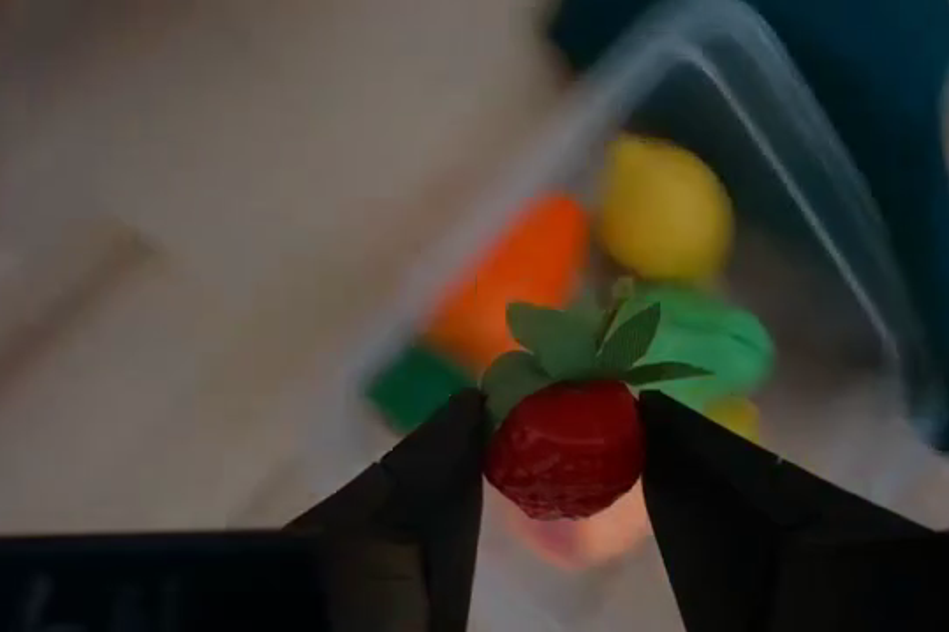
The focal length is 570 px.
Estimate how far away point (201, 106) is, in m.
0.169
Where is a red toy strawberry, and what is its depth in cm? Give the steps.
Position in the image: (566, 446)
Endpoints: (593, 324), (593, 513)
Apparent span = 513 - 324 = 189 px
Physical span ~ 3.3 cm
Depth = focal length * physical span / apparent span = 570 * 3.3 / 189 = 10.0 cm
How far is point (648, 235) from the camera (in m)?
0.191
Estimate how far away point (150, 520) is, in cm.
17.3
